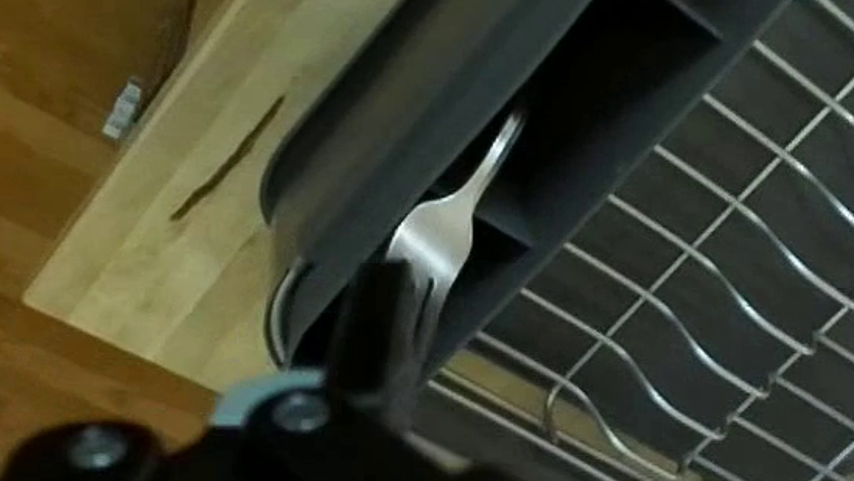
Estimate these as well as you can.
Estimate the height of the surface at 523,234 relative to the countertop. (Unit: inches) 5.7
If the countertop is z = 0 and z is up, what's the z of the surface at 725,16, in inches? 5.6
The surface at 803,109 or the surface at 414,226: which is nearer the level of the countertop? surface at 803,109
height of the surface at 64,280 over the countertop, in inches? 0.0
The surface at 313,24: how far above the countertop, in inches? 0.0
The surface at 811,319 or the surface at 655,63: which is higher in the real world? surface at 655,63
